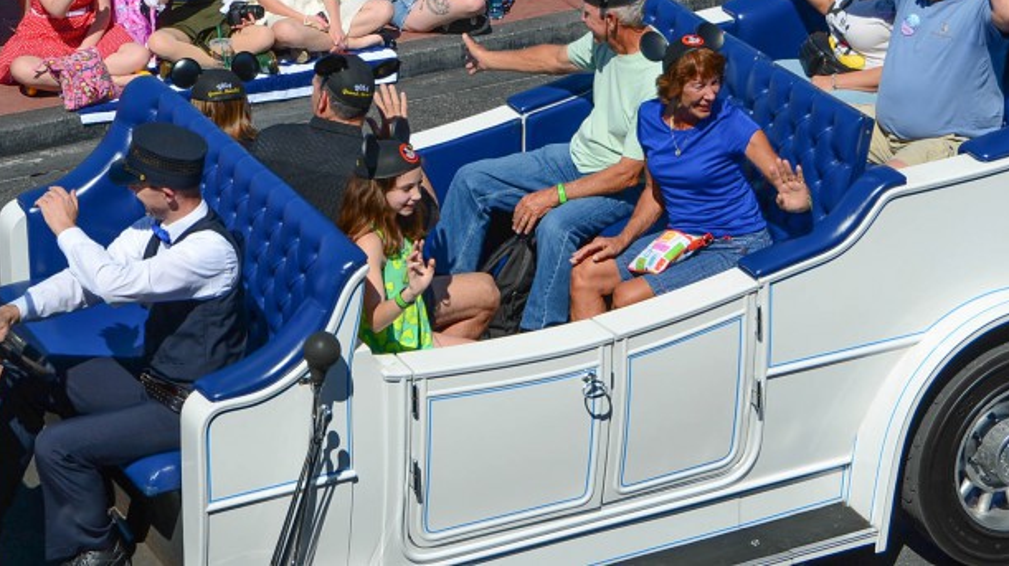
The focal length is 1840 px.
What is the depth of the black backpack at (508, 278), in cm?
633.6
